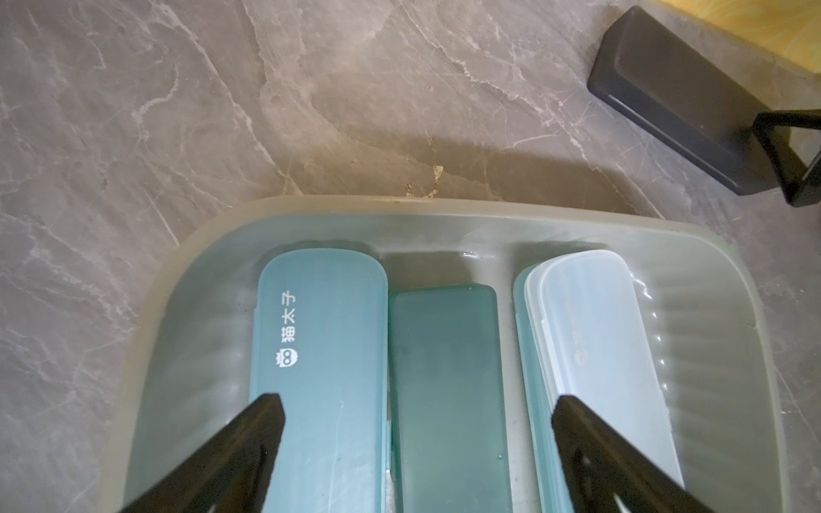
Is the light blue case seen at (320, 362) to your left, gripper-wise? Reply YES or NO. YES
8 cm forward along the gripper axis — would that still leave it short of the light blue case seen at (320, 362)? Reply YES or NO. NO
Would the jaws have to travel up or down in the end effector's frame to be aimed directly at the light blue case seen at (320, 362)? down
